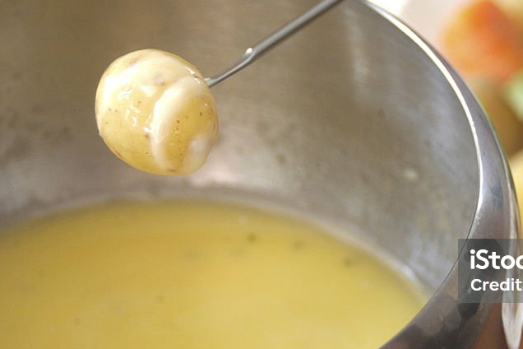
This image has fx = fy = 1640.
In this image, the depth of the surface at (487, 284) is roughly 386 millimetres.
In this image, the depth of the surface at (54, 111) is roughly 513 millimetres.
In this image, the depth of the boiled potato at pixel (156, 113) is roughly 410 millimetres.
In this image, the depth of the carrot slice at pixel (485, 42) is roughly 650 millimetres.
In this image, the depth of the surface at (355, 14) is roughly 458 millimetres.
In this image, the depth of the surface at (82, 72) is roughly 509 millimetres.
The direct distance between the surface at (355, 14) and the carrot slice at pixel (485, 42) works out to 199 millimetres.
The Euclidean distance from the surface at (487, 284) to the boiled potato at pixel (156, 113) measures 94 millimetres.
